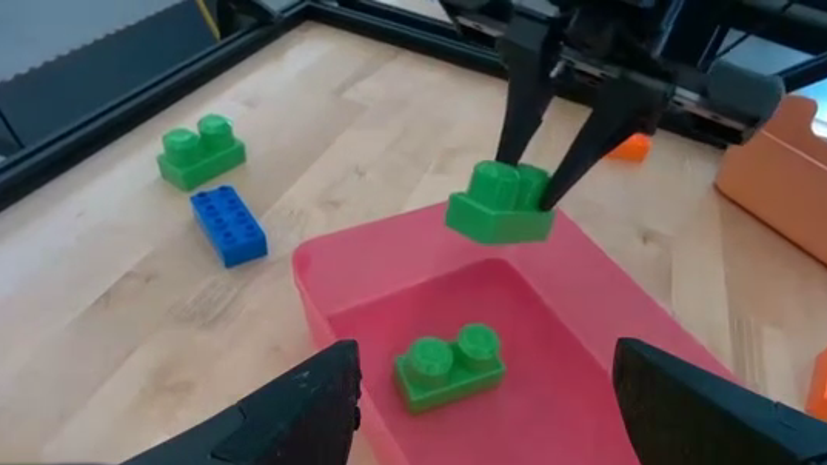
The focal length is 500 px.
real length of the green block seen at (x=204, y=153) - 6.2 cm.
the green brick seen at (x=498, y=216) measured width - 4.9 cm.
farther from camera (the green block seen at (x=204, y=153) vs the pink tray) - The green block.
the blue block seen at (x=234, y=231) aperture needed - 3.4 cm.
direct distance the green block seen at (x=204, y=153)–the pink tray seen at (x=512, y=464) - 33.1 cm.
